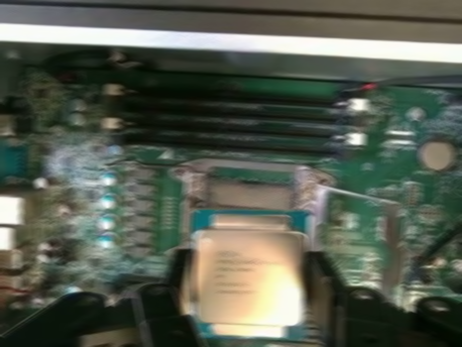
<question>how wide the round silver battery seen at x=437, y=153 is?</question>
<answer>I'd estimate 2.2 cm.</answer>
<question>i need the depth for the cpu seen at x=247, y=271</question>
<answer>I'd estimate 14.0 cm.</answer>
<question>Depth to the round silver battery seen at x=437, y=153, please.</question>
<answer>The camera is 24.6 cm from the round silver battery seen at x=437, y=153.</answer>
